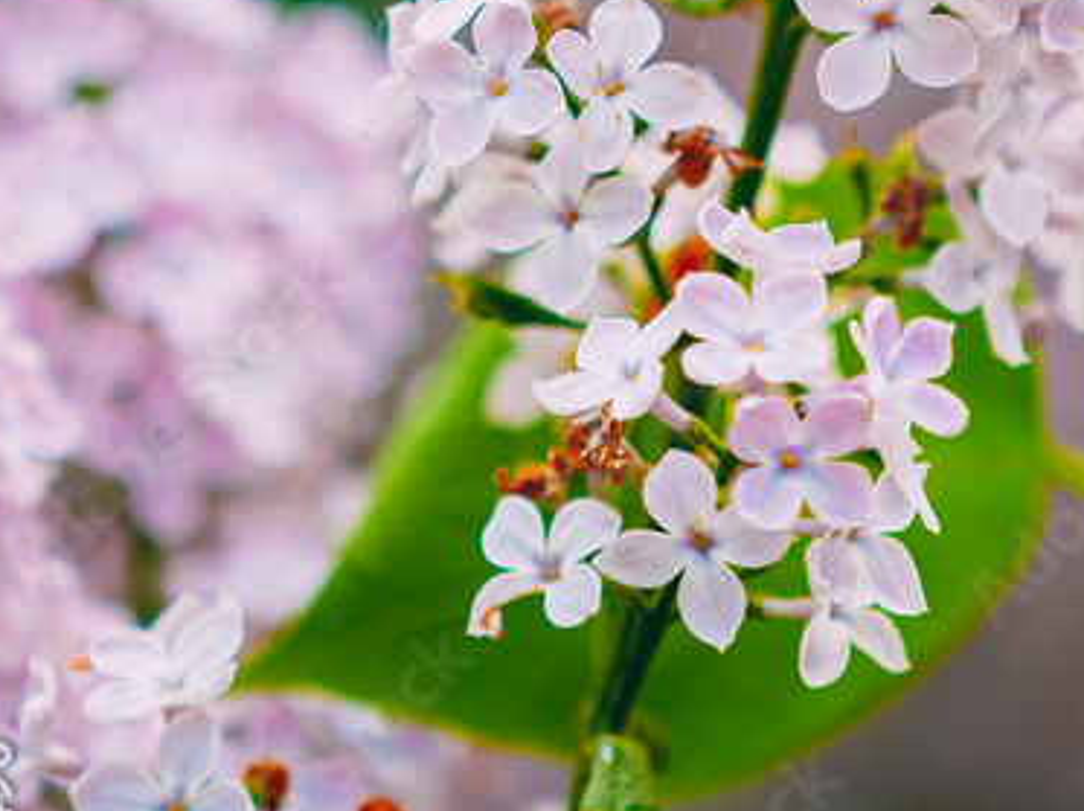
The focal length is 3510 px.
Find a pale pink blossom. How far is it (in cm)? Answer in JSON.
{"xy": [693, 547], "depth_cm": 32.0}
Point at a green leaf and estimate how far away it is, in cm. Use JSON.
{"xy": [690, 684], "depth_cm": 37.4}
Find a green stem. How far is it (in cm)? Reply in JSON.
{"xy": [664, 608], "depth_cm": 33.1}
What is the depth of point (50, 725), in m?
0.374
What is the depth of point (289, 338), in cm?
43.6
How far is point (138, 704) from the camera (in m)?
0.344
